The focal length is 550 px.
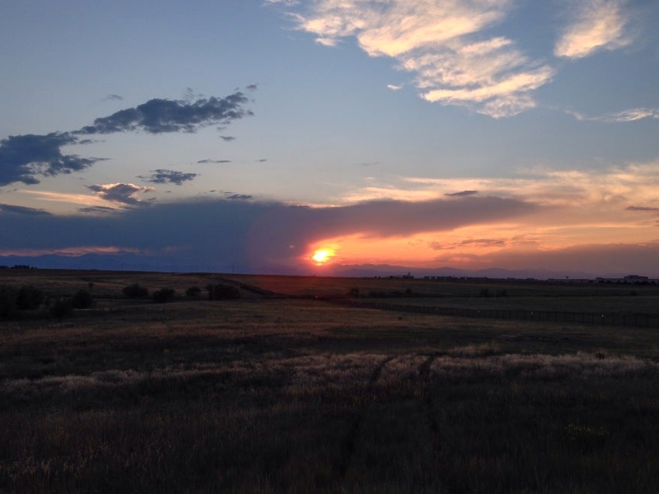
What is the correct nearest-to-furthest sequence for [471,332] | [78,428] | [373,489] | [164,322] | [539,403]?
[373,489] < [78,428] < [539,403] < [471,332] < [164,322]

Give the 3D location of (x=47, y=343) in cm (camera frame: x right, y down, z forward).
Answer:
(-1567, 539, 3079)

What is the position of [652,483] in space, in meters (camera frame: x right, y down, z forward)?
(3.67, 2.70, 6.26)

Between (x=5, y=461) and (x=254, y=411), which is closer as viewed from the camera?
(x=5, y=461)

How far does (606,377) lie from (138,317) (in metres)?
48.9

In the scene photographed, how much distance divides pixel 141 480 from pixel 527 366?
14.6 metres

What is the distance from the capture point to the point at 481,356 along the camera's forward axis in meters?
23.6

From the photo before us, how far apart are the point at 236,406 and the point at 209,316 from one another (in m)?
47.3

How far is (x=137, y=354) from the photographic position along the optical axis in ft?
84.7

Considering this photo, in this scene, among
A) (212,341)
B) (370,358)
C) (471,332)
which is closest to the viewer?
(370,358)

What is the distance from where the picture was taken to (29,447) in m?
8.65

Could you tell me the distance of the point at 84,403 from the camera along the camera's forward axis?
1376 cm

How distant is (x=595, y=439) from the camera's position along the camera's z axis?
836cm

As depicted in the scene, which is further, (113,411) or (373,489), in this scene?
(113,411)

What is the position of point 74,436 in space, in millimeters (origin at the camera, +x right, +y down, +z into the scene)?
(-4211, 3132, 9117)

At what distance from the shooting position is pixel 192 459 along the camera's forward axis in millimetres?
7746

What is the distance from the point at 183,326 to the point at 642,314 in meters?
59.3

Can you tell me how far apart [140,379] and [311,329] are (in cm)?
2389

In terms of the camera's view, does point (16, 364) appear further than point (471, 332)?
No

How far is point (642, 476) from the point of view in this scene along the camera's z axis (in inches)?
257

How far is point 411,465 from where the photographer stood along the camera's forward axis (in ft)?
23.7

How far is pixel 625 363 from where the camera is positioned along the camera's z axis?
62.1 ft

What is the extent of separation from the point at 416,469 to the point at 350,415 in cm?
390
